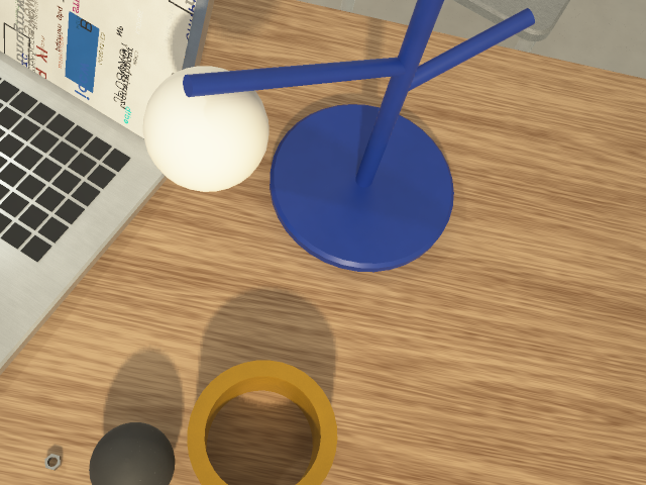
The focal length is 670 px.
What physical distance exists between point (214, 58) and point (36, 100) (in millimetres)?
158

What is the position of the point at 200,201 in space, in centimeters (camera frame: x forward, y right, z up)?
(55.3, -10.1, 3.4)

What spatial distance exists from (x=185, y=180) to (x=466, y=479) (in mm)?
299

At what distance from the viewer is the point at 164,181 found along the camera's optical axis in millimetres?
552

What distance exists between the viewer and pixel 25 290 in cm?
49.3

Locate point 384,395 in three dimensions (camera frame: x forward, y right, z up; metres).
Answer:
(0.507, 0.046, -0.116)

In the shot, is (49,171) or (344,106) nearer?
(49,171)

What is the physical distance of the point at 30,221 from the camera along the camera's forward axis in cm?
51.4

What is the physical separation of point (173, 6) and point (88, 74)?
113mm

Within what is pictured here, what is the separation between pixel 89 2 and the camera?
1.619 feet

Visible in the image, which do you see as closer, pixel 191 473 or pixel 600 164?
pixel 191 473

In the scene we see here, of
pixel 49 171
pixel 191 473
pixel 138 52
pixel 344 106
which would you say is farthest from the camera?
pixel 344 106

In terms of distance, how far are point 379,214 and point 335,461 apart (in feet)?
0.648

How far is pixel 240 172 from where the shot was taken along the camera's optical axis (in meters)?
0.378

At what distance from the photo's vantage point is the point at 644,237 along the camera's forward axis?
0.593m

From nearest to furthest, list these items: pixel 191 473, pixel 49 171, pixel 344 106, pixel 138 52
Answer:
1. pixel 191 473
2. pixel 138 52
3. pixel 49 171
4. pixel 344 106

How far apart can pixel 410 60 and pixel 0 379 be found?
35.9 centimetres

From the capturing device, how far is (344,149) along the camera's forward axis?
575 mm

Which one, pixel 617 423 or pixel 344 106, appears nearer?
pixel 617 423

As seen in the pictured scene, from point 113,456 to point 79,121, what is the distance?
28.1cm

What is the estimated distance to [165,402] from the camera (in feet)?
1.589

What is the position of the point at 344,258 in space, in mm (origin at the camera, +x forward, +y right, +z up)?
(533, 17, -12)

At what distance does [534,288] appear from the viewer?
1.835 feet
